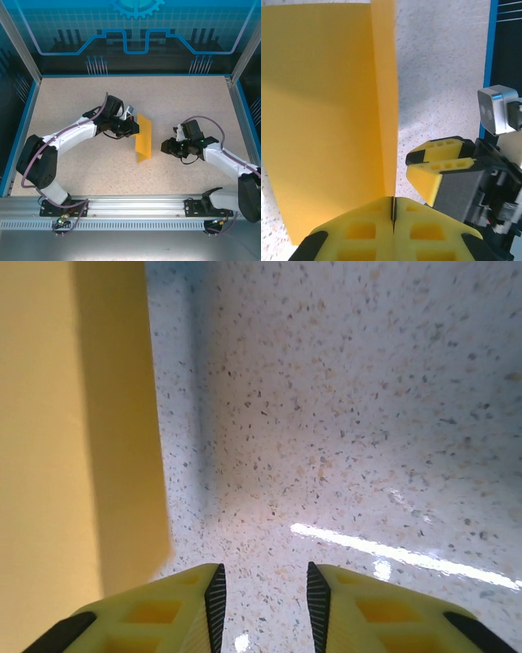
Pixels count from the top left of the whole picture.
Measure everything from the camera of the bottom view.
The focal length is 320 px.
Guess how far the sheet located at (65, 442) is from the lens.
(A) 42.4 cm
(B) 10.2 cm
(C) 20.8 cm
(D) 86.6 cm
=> B
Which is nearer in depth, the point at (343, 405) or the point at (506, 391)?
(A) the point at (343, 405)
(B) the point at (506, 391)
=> B
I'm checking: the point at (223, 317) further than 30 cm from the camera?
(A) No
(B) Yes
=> A
